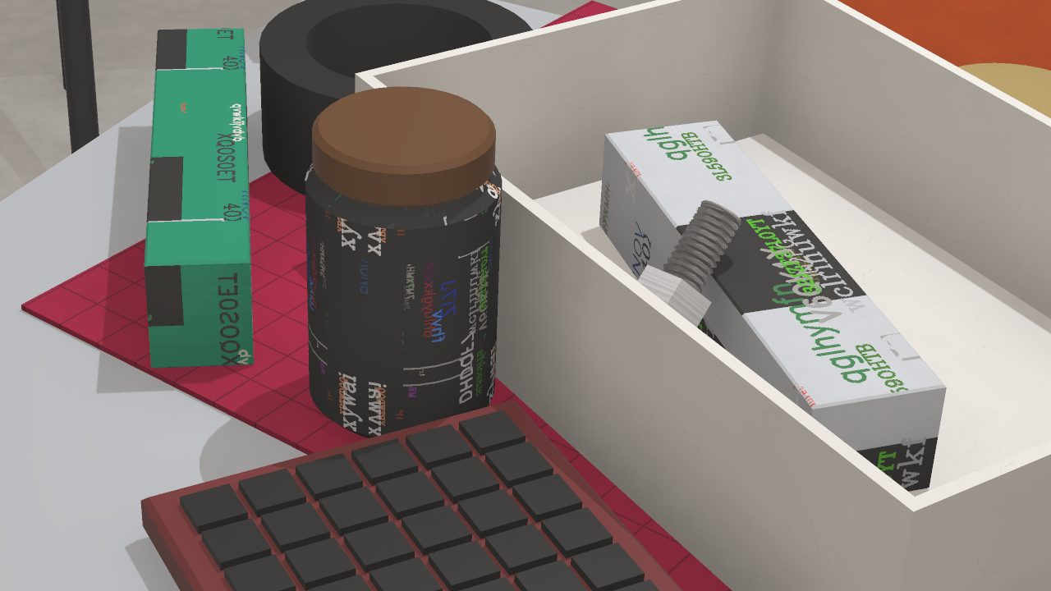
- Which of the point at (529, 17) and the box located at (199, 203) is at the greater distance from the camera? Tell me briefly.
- Looks like the point at (529, 17).
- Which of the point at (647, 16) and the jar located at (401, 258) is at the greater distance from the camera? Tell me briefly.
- Looks like the point at (647, 16).
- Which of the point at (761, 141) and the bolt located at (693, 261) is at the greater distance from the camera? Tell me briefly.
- Looks like the point at (761, 141).
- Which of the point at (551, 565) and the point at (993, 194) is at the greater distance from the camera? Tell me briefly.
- Looks like the point at (993, 194).
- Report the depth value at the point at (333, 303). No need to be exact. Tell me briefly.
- Somewhere near 673 millimetres.
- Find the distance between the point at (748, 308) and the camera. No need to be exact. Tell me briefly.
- Roughly 697 millimetres from the viewpoint.
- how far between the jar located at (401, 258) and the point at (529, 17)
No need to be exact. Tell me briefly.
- approx 365 millimetres
